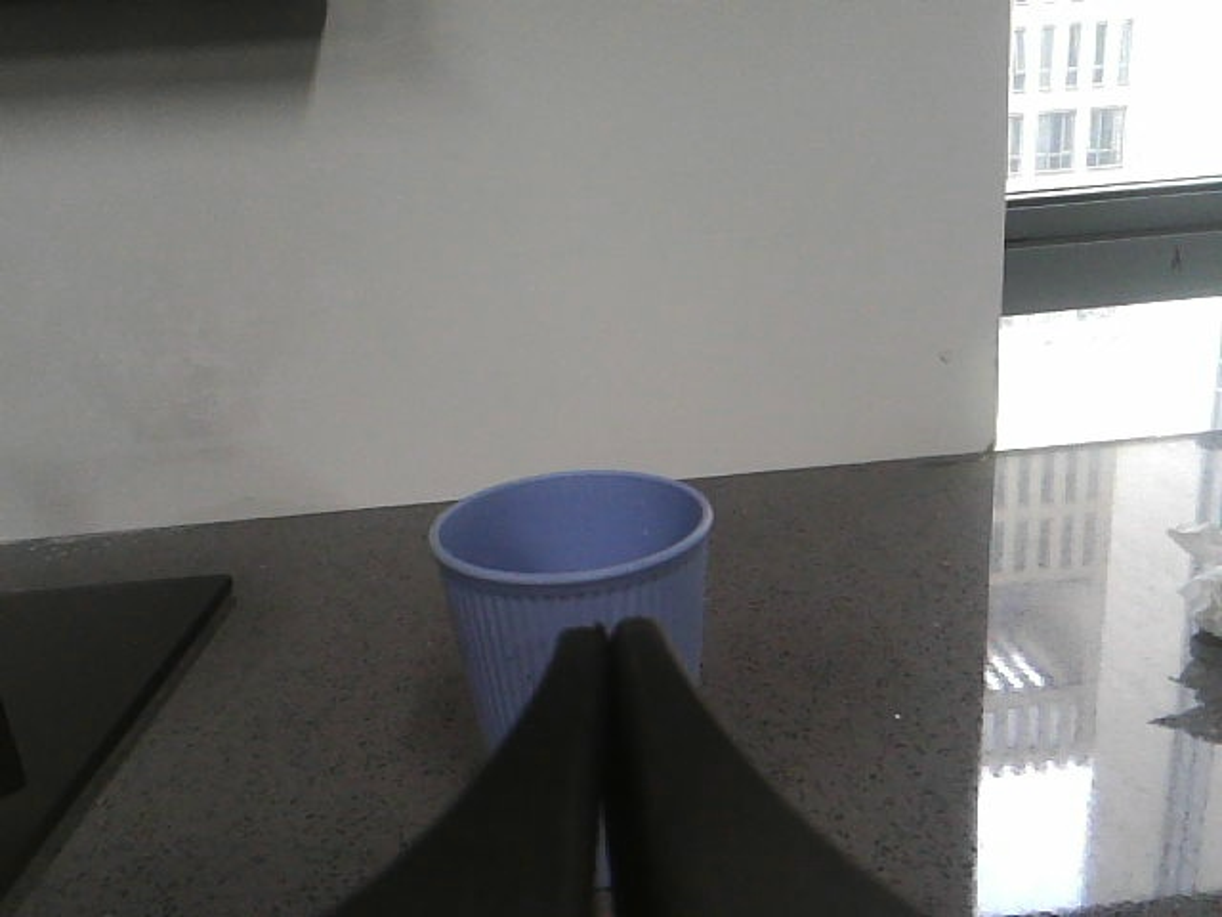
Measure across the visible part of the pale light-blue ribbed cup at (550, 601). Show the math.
Real size ≈ 7.0 cm
Opposite edges: (454, 627), (707, 559)
Size in pixels = √((707 − 454)² + (627 − 559)²) = 262 px
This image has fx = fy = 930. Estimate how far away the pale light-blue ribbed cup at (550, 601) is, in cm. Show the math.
Distance = focal length × real size ÷ size in pixels = 930 × 7.0 ÷ 262 = 24.8 cm
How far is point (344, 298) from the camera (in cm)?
55.9
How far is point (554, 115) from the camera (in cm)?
54.5
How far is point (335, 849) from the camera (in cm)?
29.8
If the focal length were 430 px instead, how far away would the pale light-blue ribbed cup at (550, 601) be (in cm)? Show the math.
Distance = focal length × real size ÷ size in pixels = 430 × 7.0 ÷ 262 = 11.5 cm
